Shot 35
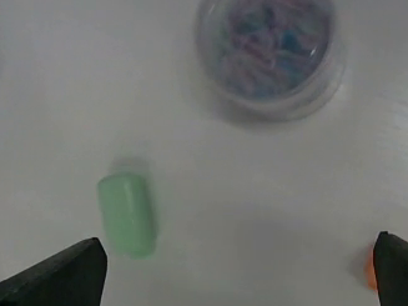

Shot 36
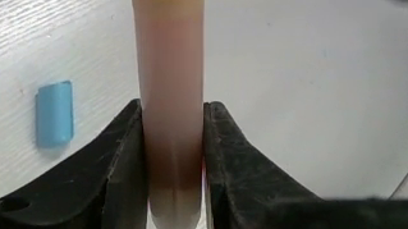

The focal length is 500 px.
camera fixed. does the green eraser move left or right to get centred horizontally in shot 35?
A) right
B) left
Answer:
A)
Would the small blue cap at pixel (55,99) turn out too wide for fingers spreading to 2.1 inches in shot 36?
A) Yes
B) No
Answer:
B)
